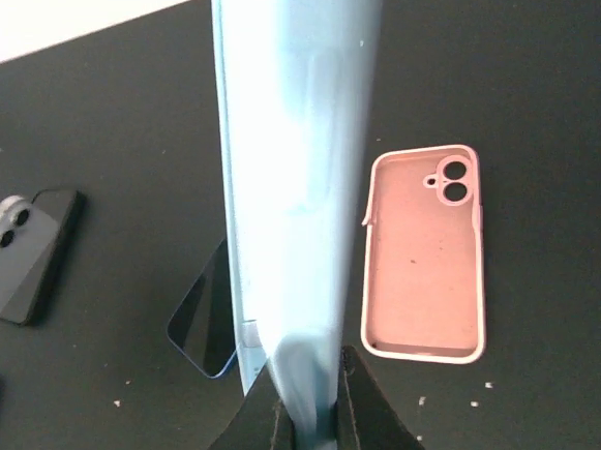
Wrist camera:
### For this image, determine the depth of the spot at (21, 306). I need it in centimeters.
41 cm

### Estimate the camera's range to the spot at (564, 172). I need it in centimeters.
27 cm

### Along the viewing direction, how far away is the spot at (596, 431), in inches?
8 in

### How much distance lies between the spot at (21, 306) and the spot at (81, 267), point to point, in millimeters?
72 mm

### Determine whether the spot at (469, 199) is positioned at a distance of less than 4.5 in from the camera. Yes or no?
no

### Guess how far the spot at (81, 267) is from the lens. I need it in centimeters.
41 cm

